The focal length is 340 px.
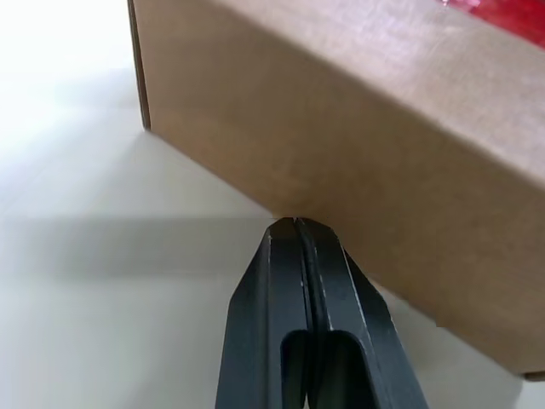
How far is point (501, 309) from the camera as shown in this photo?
0.082m

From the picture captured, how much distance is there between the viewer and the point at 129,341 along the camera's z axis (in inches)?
3.24

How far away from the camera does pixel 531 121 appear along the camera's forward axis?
0.065 meters

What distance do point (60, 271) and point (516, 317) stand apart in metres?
0.117

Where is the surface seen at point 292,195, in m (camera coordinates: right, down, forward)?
(0.006, -0.003, 0.095)

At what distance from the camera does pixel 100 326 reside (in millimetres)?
84

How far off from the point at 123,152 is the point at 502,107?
0.106 metres

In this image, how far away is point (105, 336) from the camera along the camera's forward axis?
8.3 centimetres

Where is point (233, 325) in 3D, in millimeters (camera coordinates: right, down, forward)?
(-7, 22, 61)

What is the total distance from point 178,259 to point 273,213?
0.032 meters

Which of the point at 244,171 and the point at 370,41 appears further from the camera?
the point at 244,171

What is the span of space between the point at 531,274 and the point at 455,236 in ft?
0.056

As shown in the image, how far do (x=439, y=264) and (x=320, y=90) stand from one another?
0.168ft

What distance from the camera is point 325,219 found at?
0.301ft

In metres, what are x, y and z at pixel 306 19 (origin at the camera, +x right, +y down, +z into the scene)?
(0.007, -0.037, 0.067)

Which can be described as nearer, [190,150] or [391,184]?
[391,184]

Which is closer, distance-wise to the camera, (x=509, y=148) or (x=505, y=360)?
(x=509, y=148)

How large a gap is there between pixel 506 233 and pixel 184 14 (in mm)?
80

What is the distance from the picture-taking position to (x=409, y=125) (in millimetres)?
60

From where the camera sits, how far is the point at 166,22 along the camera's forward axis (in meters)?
0.076

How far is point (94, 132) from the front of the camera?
0.373 feet
